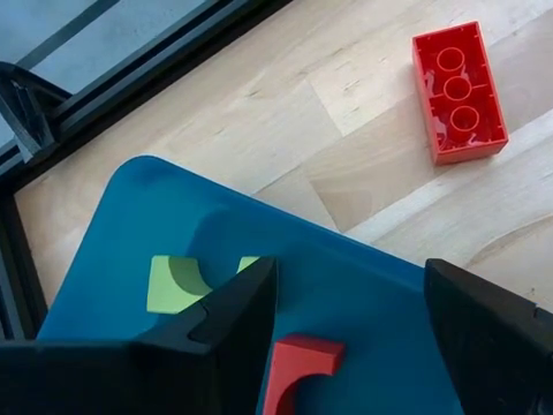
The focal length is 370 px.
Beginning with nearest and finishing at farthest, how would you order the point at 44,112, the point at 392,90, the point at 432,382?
the point at 432,382, the point at 392,90, the point at 44,112

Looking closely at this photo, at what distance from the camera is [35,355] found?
0.122 feet

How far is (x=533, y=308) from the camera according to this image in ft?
0.224

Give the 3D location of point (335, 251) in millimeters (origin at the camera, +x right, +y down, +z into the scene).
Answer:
(32, 24, 198)

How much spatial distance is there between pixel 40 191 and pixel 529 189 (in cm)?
30.8

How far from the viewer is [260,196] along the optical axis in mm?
221

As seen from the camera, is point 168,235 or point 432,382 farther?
point 168,235

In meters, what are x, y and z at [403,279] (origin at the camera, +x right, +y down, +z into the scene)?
(0.065, 0.037, 0.185)

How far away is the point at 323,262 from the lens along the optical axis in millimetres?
200

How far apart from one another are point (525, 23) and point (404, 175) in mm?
106

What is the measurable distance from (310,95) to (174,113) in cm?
9.2

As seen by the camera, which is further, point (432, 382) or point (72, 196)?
point (72, 196)

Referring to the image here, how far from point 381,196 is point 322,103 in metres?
0.067

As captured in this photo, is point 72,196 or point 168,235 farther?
point 72,196

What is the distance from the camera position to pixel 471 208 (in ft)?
0.600

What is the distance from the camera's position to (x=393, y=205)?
19.6 cm

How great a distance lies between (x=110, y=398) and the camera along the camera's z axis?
0.125 feet

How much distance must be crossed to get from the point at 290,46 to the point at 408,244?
0.463ft

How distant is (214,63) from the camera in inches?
9.80

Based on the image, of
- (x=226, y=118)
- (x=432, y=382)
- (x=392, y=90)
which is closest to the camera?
(x=432, y=382)

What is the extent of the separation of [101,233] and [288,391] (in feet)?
0.358

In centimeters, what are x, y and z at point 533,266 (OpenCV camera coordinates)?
(12.4, 2.9, 16.9)

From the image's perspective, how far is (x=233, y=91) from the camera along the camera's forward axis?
0.241 metres
